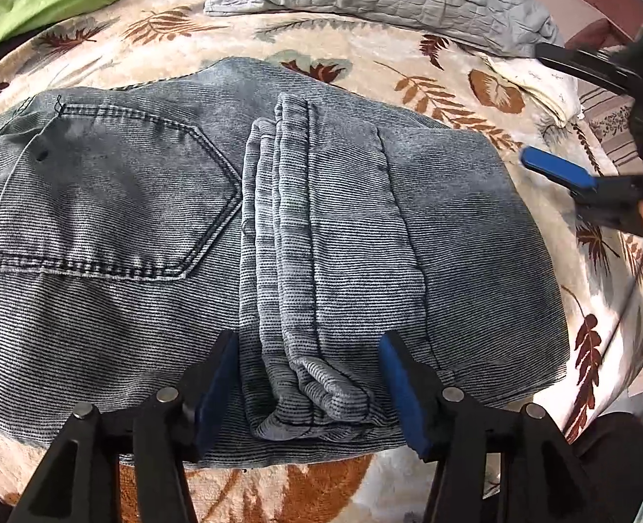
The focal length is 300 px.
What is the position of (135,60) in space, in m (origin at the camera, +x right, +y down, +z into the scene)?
(-0.189, -0.209, 0.211)

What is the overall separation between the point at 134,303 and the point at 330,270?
84 millimetres

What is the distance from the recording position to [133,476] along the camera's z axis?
86mm

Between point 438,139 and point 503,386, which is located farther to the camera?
point 438,139

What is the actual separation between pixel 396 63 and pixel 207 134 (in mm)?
267

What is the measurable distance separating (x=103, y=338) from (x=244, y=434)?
0.064 metres

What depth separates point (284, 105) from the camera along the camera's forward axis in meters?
0.146

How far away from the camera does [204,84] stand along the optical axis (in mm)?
168

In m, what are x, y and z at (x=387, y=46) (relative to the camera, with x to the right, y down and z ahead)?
(0.093, -0.288, 0.318)

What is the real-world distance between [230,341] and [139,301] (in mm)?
42

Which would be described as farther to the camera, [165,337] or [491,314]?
[491,314]

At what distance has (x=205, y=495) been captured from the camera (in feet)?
0.304

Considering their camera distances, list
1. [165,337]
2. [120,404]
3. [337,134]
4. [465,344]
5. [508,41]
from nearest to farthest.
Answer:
[120,404], [165,337], [465,344], [337,134], [508,41]

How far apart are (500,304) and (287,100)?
6.37 inches

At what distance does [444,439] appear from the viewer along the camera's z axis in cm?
6.2

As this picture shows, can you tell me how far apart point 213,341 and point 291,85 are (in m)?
0.172

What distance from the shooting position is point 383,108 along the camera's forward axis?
0.619 ft

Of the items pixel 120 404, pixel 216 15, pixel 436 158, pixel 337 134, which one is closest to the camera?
pixel 120 404

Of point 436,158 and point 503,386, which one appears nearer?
point 503,386

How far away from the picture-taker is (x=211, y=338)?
0.112 metres

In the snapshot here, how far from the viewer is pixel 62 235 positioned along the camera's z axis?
0.089m

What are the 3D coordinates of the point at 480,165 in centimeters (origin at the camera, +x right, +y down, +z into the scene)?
(11.9, -7.0, 19.1)

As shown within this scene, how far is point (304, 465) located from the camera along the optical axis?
0.108 meters
